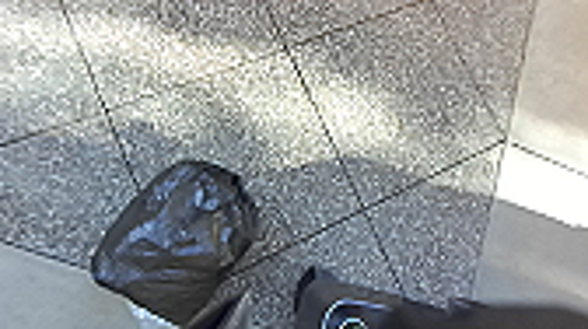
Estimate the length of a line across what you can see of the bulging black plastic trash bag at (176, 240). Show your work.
Real size ≈ 31.1 cm
Opposite edges: (133, 299), (227, 173)
Apparent size = √((227 - 133)² + (299 - 173)²) = 157 px
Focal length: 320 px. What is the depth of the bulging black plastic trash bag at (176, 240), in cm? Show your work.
Distance from the camera = focal length · real size / apparent size = 320 · 31.1 / 157 = 63.4 cm
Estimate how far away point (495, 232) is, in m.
1.011
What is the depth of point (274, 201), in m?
0.897
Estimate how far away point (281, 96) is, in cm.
96.6
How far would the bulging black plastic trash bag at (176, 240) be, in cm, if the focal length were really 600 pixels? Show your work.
Distance from the camera = focal length · real size / apparent size = 600 · 31.1 / 157 = 118.9 cm
